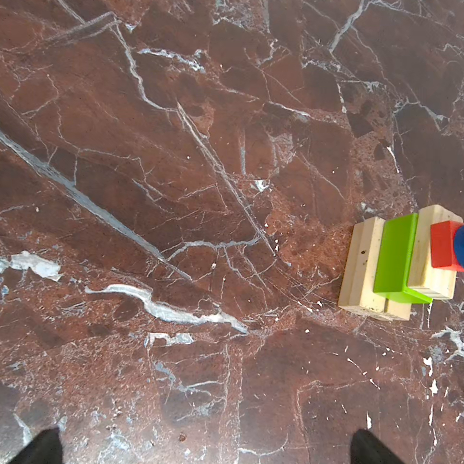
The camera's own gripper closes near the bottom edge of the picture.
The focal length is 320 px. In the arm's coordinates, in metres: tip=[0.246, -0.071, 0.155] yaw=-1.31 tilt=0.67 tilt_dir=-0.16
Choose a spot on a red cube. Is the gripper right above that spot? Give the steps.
Red cube: at (443, 230)
Spot straight below the gripper: (141, 370)
Offset right in the picture ≈ 0.195 m
Offset up in the picture ≈ 0.092 m
Picture right, in the arm's axes = (cos(yaw), sin(yaw)) = (cos(-1.31), sin(-1.31)) = (0.258, -0.966)
Picture up, in the arm's axes = (-sin(yaw), cos(yaw)) = (0.966, 0.258)
Move = offset right × picture right + offset up × picture up = 0.195 × (0.258, -0.966) + 0.092 × (0.966, 0.258) = (0.139, -0.165) m
New position = tip + move = (0.246, -0.071) + (0.139, -0.165) = (0.385, -0.236) m
Distance to move = √(0.139² + (-0.165)²) = 0.216 m
Lined up (within 0.02 m)? 0.216 ≥ 0.02, so no
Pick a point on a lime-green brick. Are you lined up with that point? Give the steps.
Lime-green brick: at (391, 276)
Spot straight below the gripper: (141, 370)
Offset right in the picture ≈ 0.186 m
Offset up in the picture ≈ 0.064 m
Picture right, in the arm's axes = (cos(yaw), sin(yaw)) = (cos(-1.31), sin(-1.31)) = (0.258, -0.966)
Picture up, in the arm's axes = (-sin(yaw), cos(yaw)) = (0.966, 0.258)
Move = offset right × picture right + offset up × picture up = 0.186 × (0.258, -0.966) + 0.064 × (0.966, 0.258) = (0.110, -0.163) m
New position = tip + move = (0.246, -0.071) + (0.110, -0.163) = (0.356, -0.234) m
Distance to move = √(0.110² + (-0.163)²) = 0.197 m
Lined up (within 0.02 m)? 0.197 ≥ 0.02, so no
